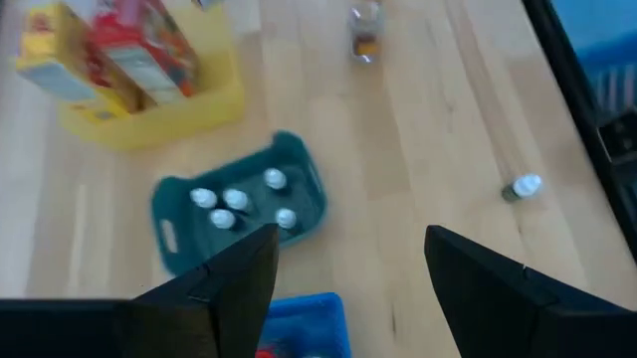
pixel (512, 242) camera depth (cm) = 31
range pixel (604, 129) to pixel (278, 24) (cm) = 39
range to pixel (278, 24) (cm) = 42
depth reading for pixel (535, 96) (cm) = 36
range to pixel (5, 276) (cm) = 35
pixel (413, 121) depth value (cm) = 36
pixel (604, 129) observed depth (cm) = 32
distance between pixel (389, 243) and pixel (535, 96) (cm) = 24
